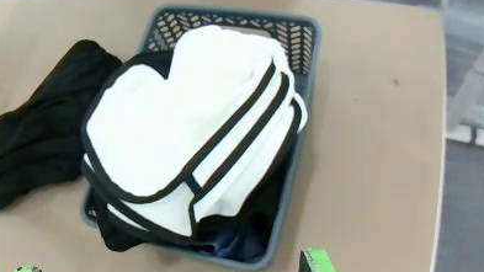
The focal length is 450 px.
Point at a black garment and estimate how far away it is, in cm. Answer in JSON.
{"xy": [30, 149], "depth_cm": 63.3}
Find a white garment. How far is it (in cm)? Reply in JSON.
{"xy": [208, 126], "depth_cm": 39.8}
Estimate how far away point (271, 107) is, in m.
0.41
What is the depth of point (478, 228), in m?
1.25
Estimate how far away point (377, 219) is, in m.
0.53
